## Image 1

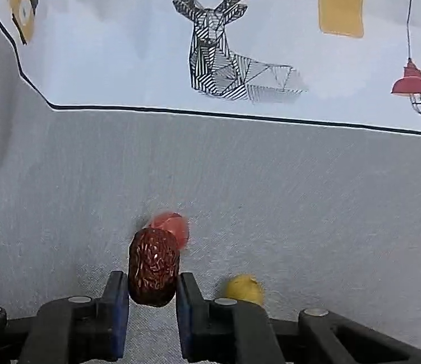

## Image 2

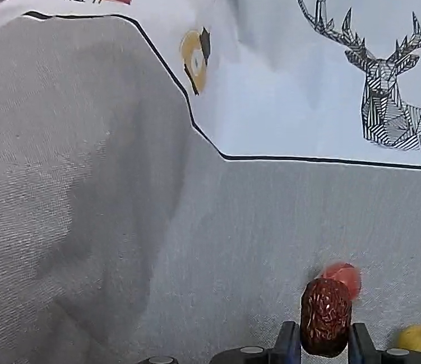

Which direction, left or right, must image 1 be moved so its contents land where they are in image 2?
right
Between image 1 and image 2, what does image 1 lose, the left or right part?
left
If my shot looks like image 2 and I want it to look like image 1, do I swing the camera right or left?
right
